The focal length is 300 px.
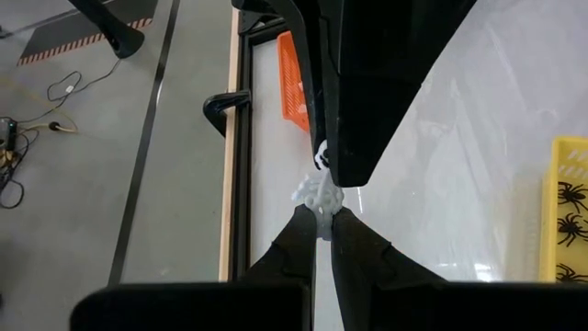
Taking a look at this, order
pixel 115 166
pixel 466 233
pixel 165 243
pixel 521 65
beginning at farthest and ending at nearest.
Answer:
pixel 115 166
pixel 165 243
pixel 521 65
pixel 466 233

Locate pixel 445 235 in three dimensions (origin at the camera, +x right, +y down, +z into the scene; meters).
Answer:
(0.154, 0.070, 0.307)

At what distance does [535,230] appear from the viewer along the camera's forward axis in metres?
0.285

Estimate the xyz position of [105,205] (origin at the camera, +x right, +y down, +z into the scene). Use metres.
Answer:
(-1.113, 0.214, 1.717)

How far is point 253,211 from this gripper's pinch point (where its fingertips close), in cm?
29.0

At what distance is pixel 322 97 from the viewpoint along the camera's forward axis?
0.104 metres

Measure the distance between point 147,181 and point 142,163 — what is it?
0.150 m

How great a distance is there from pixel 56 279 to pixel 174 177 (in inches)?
32.84

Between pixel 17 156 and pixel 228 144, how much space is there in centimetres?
267.7

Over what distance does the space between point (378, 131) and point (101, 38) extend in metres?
3.267

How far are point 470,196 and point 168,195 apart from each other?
5.082 feet

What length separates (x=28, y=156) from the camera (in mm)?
2179

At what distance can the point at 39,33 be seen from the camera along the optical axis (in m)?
3.029

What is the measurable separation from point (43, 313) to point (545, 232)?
2.101 meters

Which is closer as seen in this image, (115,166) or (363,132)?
(363,132)

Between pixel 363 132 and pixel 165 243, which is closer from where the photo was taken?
pixel 363 132

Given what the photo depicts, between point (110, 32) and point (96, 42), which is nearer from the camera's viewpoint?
point (110, 32)

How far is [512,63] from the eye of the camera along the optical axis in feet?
1.195

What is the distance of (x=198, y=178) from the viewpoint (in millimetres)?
1571

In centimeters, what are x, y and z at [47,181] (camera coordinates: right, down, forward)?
(-168.3, 8.7, 198.6)

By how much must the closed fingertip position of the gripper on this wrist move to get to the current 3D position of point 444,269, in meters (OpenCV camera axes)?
(0.137, 0.082, 0.185)

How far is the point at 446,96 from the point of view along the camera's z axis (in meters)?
0.373

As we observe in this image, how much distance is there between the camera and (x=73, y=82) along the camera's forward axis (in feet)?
7.989

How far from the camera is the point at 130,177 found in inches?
68.84

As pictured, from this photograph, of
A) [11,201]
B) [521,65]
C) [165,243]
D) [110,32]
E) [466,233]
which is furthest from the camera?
[110,32]

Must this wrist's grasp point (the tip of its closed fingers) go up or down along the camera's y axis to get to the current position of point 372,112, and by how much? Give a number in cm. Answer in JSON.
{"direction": "up", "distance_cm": 3.6}

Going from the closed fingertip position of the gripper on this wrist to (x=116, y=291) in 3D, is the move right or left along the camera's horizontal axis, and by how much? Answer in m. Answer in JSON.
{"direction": "left", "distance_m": 0.032}
